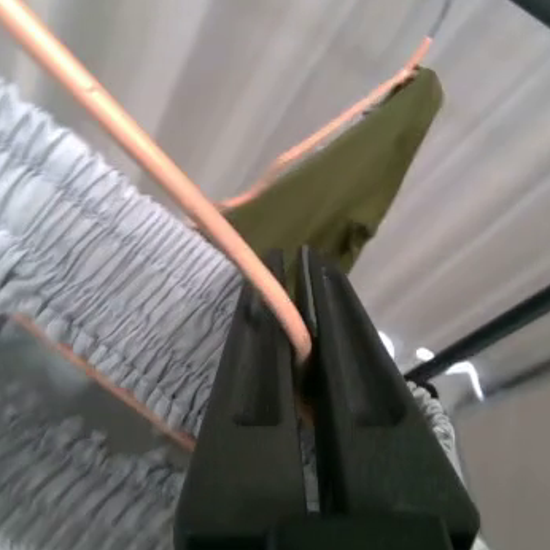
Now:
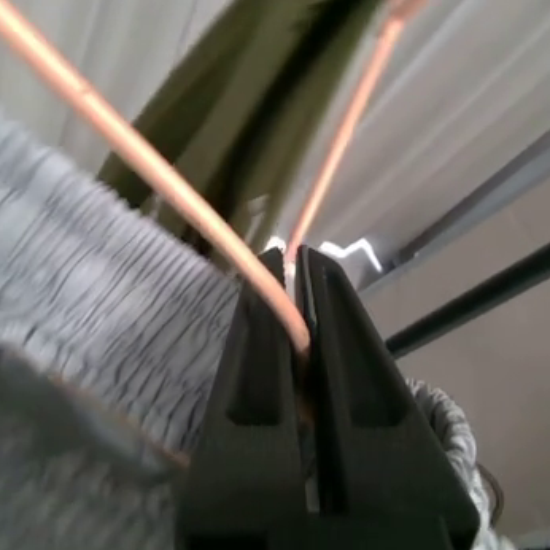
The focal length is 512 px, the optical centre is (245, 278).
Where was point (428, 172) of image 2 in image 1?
hidden
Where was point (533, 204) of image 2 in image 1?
out of view
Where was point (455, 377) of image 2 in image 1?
[540, 524]
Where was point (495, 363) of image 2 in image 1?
out of view
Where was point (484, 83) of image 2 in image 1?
out of view
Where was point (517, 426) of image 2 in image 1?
out of view
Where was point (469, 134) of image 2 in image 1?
out of view
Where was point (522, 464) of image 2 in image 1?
out of view
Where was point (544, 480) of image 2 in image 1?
out of view
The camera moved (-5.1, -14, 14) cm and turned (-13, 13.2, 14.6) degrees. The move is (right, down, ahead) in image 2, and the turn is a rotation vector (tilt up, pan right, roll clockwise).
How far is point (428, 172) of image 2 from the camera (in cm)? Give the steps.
Match in image 1: hidden, so can't triangulate
Depth by eye ≈ 135.6 cm
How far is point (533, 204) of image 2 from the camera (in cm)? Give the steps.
Match in image 1: out of view, so can't triangulate
Depth by eye ≈ 130.1 cm
